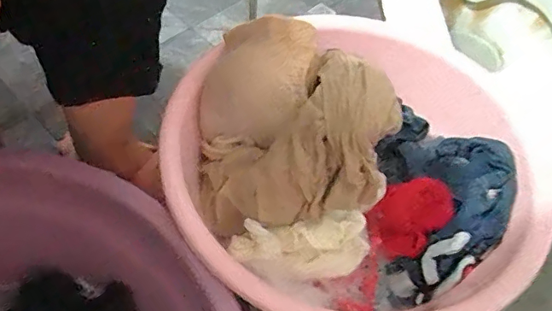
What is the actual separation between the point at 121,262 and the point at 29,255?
102 mm

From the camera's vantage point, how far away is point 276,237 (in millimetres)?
459

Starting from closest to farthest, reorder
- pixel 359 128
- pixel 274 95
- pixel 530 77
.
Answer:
pixel 359 128 < pixel 274 95 < pixel 530 77

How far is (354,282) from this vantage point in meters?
0.481

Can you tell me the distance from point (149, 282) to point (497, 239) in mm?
323

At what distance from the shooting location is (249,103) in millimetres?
492

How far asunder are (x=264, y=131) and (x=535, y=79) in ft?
2.479

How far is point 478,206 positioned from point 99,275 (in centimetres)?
37.6

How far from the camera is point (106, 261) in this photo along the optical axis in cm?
47.4

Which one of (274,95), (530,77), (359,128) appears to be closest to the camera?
(359,128)

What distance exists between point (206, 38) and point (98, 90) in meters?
0.388

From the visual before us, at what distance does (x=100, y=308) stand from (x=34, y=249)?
3.65 inches

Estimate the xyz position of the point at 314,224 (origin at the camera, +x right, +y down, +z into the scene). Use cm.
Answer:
(3.6, 6.5, 46.6)

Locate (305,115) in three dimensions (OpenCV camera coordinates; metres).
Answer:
(0.026, -0.035, 0.444)

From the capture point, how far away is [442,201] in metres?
0.499

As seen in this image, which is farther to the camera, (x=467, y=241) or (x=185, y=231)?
(x=467, y=241)

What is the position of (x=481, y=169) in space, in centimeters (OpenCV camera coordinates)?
(20.6, 1.4, 50.4)

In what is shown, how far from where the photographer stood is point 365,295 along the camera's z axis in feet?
1.555

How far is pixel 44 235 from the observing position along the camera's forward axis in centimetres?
48.6

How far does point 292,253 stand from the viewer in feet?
1.523

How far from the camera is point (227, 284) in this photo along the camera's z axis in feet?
1.241

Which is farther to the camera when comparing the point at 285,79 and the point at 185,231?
the point at 285,79

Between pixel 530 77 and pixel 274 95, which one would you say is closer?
pixel 274 95
